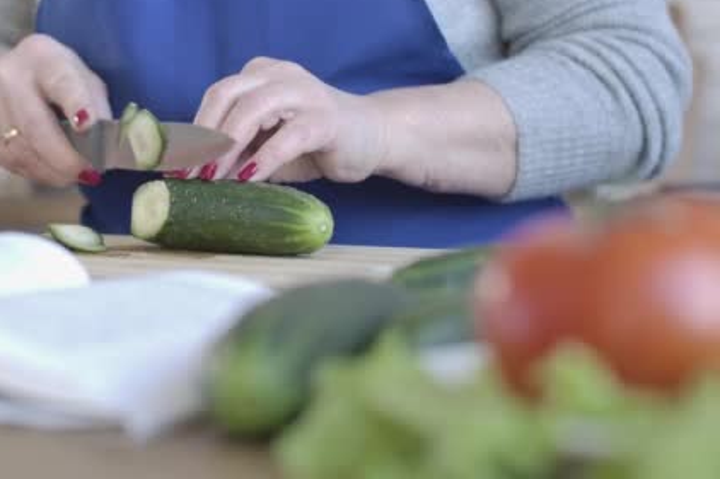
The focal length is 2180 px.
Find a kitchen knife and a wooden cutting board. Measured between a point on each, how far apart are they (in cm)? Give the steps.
Kitchen knife: pixel (176, 149), depth ≈ 158.2 cm
Wooden cutting board: pixel (249, 266), depth ≈ 145.7 cm
Difference in the image plane ≈ 9.6 cm
Depth difference = 158.2 − 145.7 = 12.5 cm
Distance = √(difference in the image plane² + depth difference²) = √(9.6² + 12.5²) = 15.8 cm
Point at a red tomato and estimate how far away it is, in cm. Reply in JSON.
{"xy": [529, 297], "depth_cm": 82.2}
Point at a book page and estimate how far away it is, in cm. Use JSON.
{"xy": [69, 343], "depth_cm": 95.5}
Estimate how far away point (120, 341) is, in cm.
95.5
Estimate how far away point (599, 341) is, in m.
0.811
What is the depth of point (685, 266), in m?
0.804
